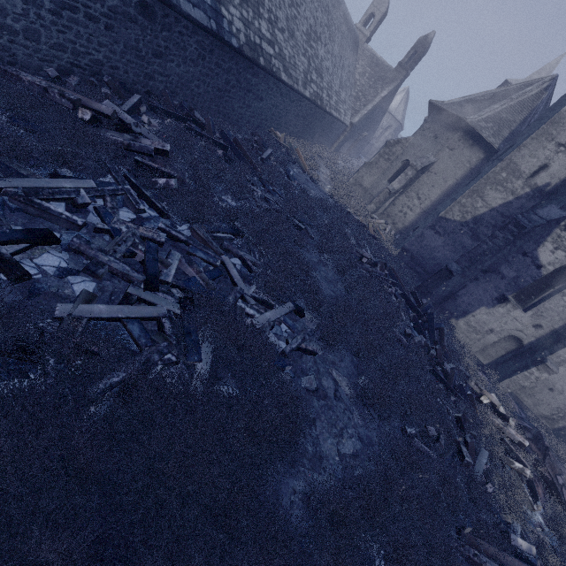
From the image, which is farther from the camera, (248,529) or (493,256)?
(493,256)

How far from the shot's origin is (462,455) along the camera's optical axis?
648 centimetres

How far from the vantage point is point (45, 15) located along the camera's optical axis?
19.0 ft

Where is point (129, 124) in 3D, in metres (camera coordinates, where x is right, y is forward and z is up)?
(-3.42, 6.31, 3.54)

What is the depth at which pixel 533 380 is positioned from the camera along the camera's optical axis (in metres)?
11.7

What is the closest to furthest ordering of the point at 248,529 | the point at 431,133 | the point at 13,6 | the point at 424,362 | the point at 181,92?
the point at 248,529
the point at 13,6
the point at 424,362
the point at 181,92
the point at 431,133

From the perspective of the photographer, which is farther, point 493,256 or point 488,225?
point 488,225

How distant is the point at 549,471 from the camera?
8.73m

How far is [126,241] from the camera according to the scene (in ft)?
15.7

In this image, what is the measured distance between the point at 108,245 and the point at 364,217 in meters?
14.7

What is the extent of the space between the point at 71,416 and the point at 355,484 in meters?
4.23

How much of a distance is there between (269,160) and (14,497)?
13.1 metres

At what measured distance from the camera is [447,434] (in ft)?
22.0

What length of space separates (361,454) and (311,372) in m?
1.67

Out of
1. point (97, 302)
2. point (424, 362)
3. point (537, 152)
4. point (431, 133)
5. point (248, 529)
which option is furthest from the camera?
point (431, 133)

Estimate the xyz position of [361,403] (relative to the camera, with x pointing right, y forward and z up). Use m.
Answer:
(1.68, 6.08, -2.59)

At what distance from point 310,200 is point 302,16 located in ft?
36.3

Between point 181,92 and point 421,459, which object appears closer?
point 421,459

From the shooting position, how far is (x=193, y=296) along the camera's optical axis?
4863 mm

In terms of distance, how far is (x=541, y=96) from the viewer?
51.6 ft

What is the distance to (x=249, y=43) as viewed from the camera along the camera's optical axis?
34.6 ft

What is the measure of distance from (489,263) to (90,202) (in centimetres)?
1400

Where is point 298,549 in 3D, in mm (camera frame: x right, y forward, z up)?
(190, 3473, -3272)
